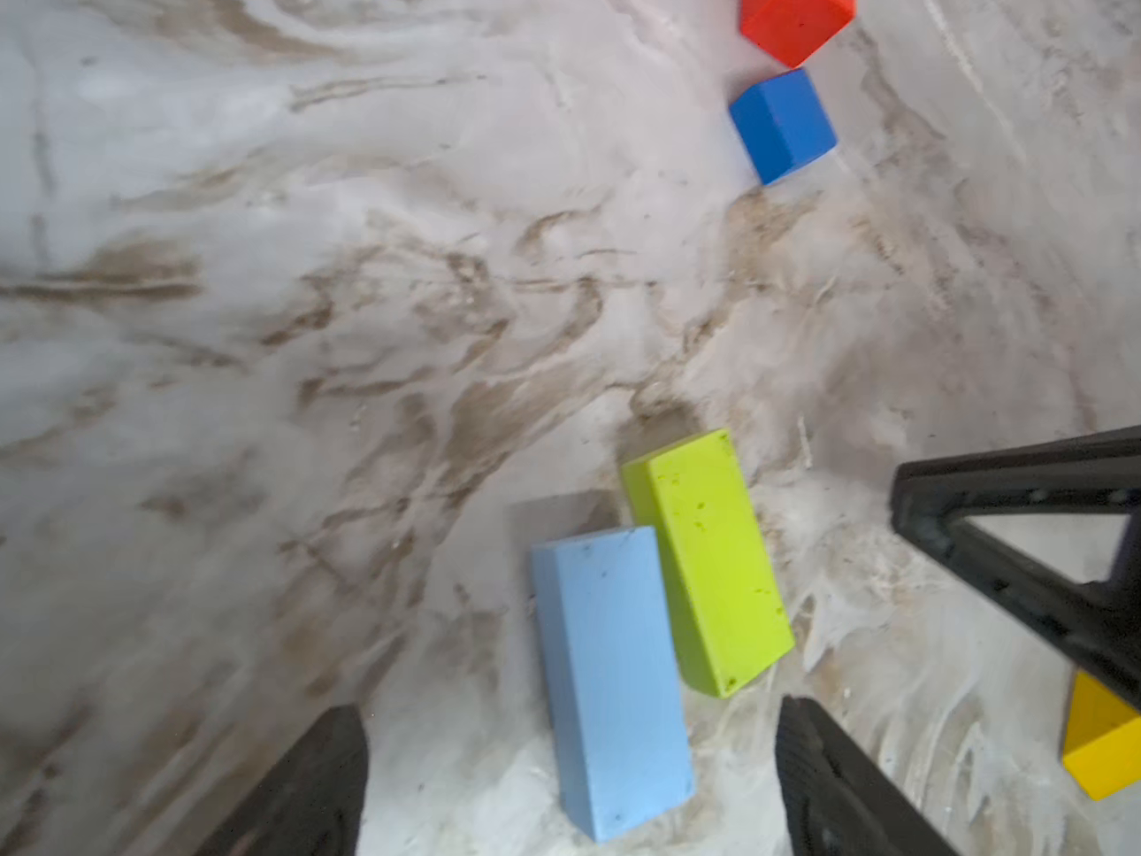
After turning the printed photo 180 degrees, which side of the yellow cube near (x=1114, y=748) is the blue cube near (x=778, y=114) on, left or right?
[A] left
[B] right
[B] right

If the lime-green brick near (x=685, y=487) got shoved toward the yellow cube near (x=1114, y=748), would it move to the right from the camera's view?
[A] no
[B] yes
[B] yes

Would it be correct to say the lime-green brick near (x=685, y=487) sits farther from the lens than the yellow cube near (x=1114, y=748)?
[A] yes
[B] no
[B] no

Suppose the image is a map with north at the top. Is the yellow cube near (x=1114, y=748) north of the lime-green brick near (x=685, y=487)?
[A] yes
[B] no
[B] no

